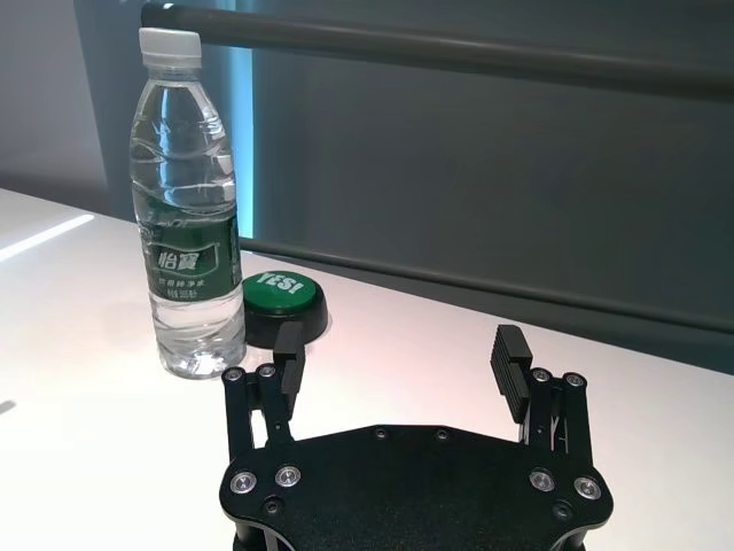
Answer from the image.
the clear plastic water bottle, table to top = 8.7 in
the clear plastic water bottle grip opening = 2.4 in
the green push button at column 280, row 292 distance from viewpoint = 14.9 in
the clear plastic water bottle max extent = 8.7 in
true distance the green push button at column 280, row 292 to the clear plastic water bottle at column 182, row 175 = 5.6 in
